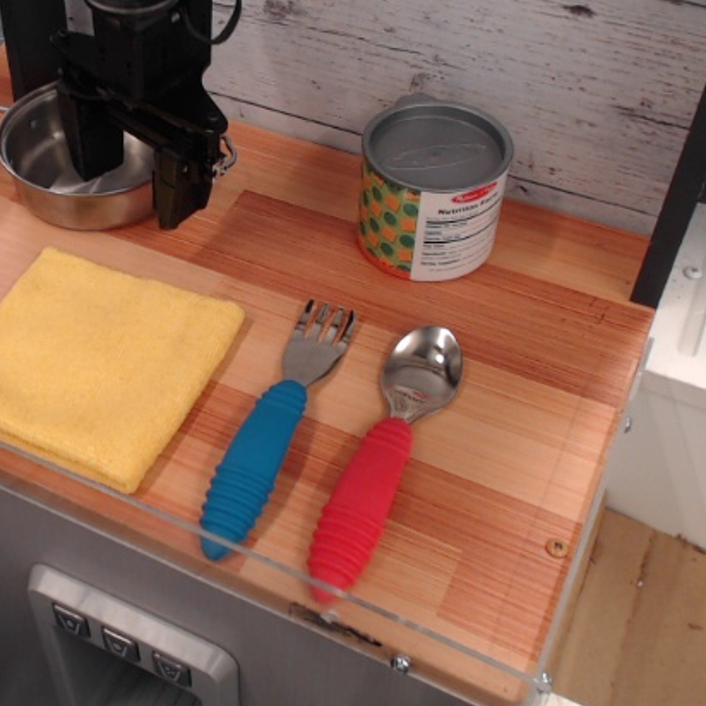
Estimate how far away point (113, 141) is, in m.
0.51
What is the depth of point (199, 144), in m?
0.45
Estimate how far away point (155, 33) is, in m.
0.43
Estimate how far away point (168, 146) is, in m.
0.44
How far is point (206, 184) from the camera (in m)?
0.48
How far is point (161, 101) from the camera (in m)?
0.44
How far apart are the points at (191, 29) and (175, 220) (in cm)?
8.4
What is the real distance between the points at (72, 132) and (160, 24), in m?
0.08
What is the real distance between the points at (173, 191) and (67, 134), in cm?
7.0
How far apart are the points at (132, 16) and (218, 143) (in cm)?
7.2
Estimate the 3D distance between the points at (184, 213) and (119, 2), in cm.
10.8
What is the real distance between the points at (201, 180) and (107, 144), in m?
0.06
